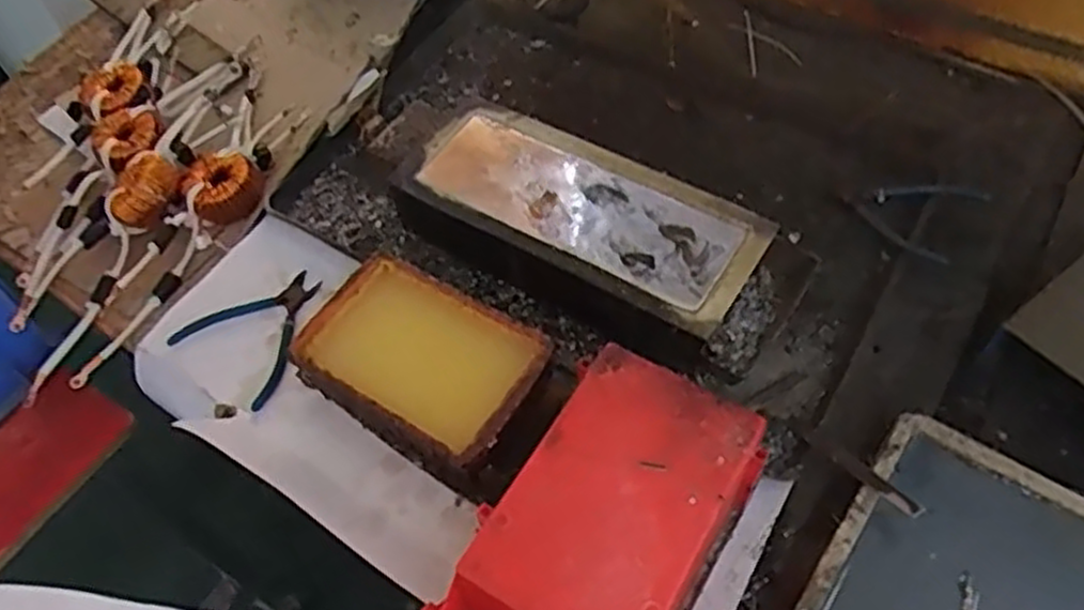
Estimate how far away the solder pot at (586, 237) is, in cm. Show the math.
Opposite edges: (414, 154), (739, 295)
Actual size parallel to the image plane ≈ 34.1 cm
Size in the image = √((739 − 414)² + (295 − 154)²) = 354 px
Focal length ≈ 800 px
Depth = focal length × actual size ÷ size in the image = 800 × 34.1 ÷ 354 = 77.1 cm
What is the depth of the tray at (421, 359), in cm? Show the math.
Opposite edges: (327, 302), (513, 411)
Actual size parallel to the image plane ≈ 19.1 cm
Size in the image = √((513 − 327)² + (411 − 302)²) = 216 px
Depth = focal length × actual size ÷ size in the image = 800 × 19.1 ÷ 216 = 70.7 cm
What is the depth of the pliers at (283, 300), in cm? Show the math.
Opposite edges: (167, 344), (321, 282)
Actual size parallel to the image plane ≈ 16.1 cm
Size in the image = √((321 − 167)² + (344 − 282)²) = 166 px
Depth = focal length × actual size ÷ size in the image = 800 × 16.1 ÷ 166 = 77.6 cm
